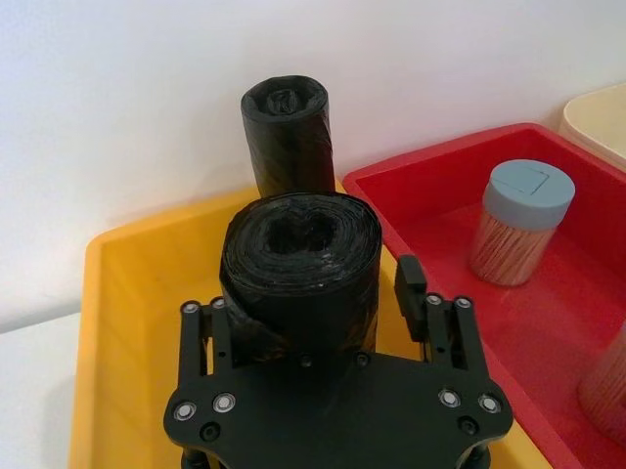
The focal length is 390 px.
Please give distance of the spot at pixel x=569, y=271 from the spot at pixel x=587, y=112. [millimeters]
Around 163 mm.
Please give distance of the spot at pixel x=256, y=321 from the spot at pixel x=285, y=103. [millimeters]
Around 109 mm.
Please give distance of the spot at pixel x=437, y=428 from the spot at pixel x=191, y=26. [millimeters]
Around 214 mm.
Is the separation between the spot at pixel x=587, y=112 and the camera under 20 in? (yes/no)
Yes.
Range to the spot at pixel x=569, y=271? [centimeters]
Around 29.8 cm.
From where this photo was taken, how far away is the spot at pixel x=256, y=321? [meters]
Around 0.119 m.
